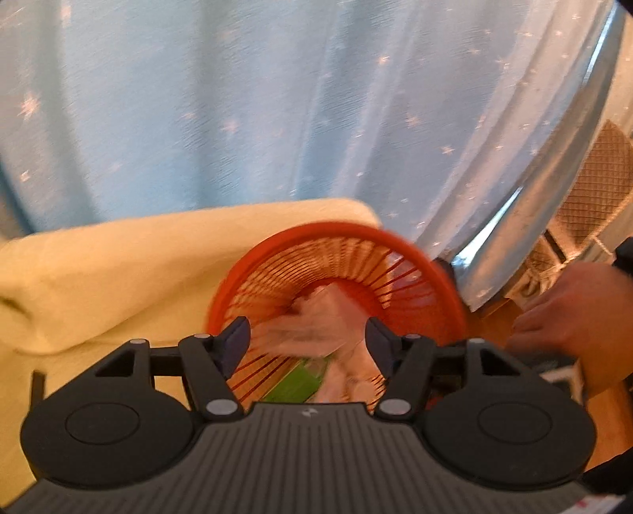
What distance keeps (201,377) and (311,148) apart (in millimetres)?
384

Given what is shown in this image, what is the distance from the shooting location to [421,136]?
1.462 ft

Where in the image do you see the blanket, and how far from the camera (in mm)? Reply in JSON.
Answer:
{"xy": [119, 277], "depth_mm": 237}

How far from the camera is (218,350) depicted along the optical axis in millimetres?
103

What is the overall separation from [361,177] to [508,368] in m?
0.457

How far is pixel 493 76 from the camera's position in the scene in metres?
0.363

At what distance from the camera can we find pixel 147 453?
0.043 m

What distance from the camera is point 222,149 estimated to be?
336mm

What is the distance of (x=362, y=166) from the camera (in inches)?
18.71

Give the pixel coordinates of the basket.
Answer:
(435, 273)

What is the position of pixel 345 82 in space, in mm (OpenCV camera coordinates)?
(36, -238, 334)

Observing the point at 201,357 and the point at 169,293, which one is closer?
the point at 201,357

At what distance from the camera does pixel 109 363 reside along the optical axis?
7.3 centimetres

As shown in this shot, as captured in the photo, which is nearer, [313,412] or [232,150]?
[313,412]

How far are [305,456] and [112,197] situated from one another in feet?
1.234

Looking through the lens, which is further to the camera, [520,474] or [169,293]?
[169,293]

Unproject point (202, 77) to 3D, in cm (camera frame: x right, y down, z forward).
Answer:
(-12.2, -19.7, 24.9)

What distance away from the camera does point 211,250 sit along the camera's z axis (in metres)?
0.271

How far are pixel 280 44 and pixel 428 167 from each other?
1.170 feet
